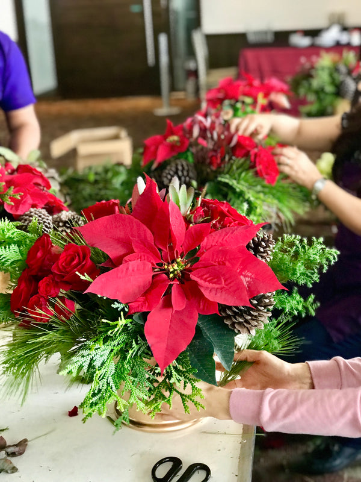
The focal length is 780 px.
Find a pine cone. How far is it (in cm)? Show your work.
Position in the image: (248, 314)
Opposite edges: (225, 323), (274, 303)
Apparent size = √((274 − 225)² + (323 − 303)²) = 53 px
True size ≈ 6.8 cm
Distance = focal length × true size ÷ apparent size = 780 × 6.8 ÷ 53 = 100.1 cm
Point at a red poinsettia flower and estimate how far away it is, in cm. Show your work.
Position in the image: (174, 270)
Opposite edges: (77, 228), (281, 288)
Apparent size = √((281 − 77)² + (288 − 228)²) = 213 px
True size ≈ 27.7 cm
Distance = focal length × true size ÷ apparent size = 780 × 27.7 ÷ 213 = 101.4 cm
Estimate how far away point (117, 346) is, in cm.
102.2
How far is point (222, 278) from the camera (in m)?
1.001
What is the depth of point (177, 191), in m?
1.083
